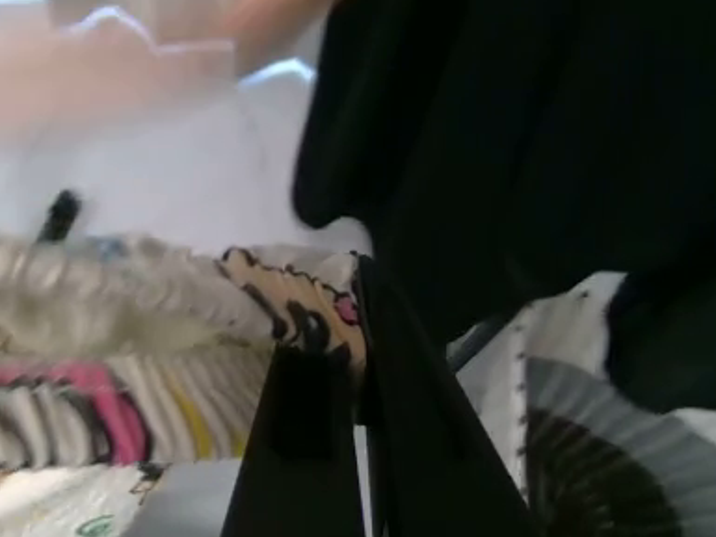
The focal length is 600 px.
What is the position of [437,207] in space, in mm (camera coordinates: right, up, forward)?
(67, 53, 537)

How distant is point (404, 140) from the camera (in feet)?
1.85

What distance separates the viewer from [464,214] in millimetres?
515

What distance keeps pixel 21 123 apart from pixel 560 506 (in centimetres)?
119.1

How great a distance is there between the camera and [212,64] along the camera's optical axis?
1.29 metres

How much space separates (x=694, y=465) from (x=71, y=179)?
1104 millimetres

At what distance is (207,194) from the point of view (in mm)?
1152

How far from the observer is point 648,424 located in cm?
81.2

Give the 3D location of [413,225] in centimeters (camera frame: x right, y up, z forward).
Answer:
(5.0, 4.0, 57.6)

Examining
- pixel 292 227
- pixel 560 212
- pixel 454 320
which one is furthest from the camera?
pixel 292 227

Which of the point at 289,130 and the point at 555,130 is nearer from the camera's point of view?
the point at 555,130

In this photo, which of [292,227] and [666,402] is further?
[292,227]

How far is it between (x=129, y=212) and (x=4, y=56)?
0.47 m

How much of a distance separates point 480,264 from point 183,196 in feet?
2.54

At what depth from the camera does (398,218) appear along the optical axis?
58.8 cm

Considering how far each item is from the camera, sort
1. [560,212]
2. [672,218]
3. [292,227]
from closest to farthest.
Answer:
[672,218] < [560,212] < [292,227]

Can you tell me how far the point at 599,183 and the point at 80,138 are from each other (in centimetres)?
105.9

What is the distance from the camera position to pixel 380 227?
643 mm

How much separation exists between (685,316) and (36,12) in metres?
1.40

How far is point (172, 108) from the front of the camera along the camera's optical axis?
1.22m

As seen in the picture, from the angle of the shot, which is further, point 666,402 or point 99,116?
point 99,116

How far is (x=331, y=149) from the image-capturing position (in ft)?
2.14

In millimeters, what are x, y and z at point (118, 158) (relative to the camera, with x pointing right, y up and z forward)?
(-471, 216, 1150)
